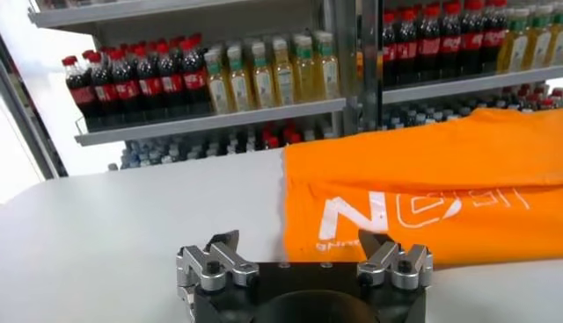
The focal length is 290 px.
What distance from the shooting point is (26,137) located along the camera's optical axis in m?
1.572

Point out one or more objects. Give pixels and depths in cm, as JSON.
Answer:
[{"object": "T-shirt", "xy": [422, 185], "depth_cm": 30.2}]

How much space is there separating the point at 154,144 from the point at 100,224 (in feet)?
3.108

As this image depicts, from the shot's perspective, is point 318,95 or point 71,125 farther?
point 71,125

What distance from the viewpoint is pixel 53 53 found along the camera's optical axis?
4.553 ft

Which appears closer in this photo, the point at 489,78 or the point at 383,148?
the point at 383,148

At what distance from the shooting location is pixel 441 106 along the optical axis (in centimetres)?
119.3

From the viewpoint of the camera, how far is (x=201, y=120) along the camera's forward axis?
0.925m

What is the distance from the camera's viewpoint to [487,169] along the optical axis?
324 mm

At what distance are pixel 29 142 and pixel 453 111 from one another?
2120 mm

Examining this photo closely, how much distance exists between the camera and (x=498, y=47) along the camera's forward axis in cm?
93.6

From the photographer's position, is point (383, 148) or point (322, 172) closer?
point (322, 172)

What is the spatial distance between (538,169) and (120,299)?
42.6 cm

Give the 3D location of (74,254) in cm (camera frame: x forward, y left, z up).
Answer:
(27.7, 20.0, -8.6)

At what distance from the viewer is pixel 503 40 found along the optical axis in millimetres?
930

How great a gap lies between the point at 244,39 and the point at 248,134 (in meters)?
0.365

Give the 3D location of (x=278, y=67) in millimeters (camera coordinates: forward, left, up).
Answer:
(909, 10, 310)

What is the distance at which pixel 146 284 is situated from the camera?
9.18 inches
